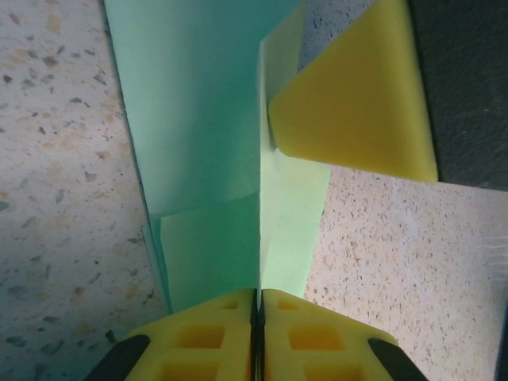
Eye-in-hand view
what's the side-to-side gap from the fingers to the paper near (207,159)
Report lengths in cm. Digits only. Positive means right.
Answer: -1.9
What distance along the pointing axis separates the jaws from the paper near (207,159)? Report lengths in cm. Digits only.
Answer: 3.6
